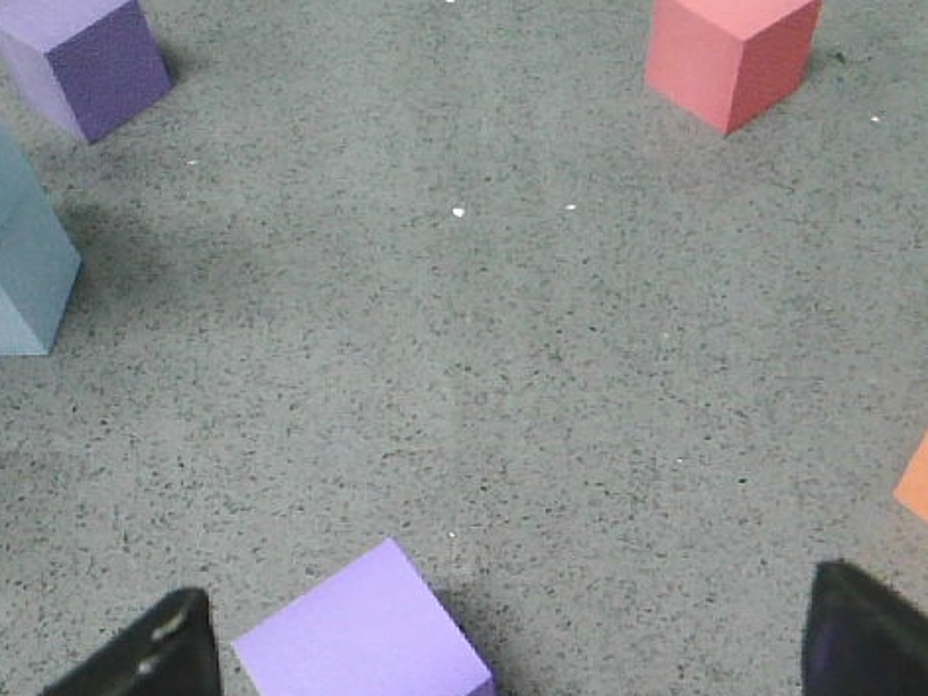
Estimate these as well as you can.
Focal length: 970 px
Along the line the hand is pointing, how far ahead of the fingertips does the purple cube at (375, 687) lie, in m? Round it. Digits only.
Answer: 0.15
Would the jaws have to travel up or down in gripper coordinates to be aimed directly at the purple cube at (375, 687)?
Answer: down
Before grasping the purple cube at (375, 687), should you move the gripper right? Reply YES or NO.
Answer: NO
